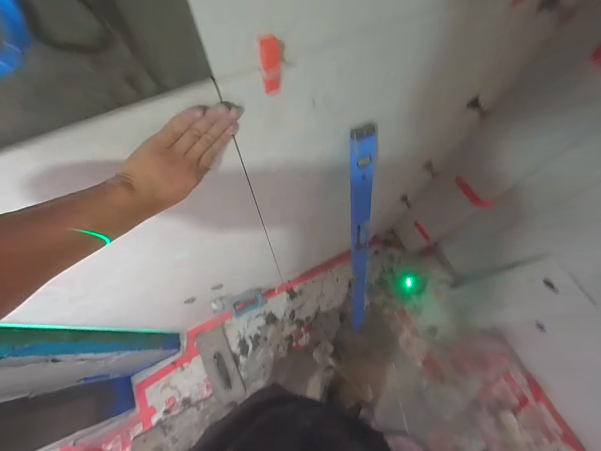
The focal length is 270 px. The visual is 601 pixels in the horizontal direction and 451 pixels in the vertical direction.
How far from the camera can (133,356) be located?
4.374 ft

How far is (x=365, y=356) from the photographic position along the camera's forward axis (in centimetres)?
142.2

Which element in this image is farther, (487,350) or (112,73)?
(487,350)

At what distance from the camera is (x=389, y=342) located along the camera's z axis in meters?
1.489

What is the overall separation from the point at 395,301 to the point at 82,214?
154.3 centimetres

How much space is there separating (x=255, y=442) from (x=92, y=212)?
338 mm

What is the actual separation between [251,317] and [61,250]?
1.291m

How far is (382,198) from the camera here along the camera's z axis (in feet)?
5.101

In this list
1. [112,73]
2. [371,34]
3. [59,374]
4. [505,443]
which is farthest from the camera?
[505,443]

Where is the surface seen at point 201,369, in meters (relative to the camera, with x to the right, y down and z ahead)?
(-0.506, 0.737, 1.397)

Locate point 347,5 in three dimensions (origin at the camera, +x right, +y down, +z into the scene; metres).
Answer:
(0.064, -0.299, 0.369)

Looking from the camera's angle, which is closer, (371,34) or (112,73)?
(112,73)

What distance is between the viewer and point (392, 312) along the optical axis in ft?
5.077

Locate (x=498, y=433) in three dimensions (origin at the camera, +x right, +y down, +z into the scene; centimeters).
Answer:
(93.5, 97.6, 127.8)

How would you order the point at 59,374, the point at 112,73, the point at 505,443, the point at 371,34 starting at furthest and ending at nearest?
1. the point at 505,443
2. the point at 59,374
3. the point at 371,34
4. the point at 112,73

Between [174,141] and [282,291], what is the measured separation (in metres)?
1.293

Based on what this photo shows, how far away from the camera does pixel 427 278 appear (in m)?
1.594

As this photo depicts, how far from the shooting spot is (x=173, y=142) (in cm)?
34.3

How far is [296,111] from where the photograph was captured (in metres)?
0.429

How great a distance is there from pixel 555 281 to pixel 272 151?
4.132 ft

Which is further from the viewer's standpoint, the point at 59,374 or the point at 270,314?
the point at 270,314

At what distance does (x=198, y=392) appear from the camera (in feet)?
4.476

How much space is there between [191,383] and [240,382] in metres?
0.252
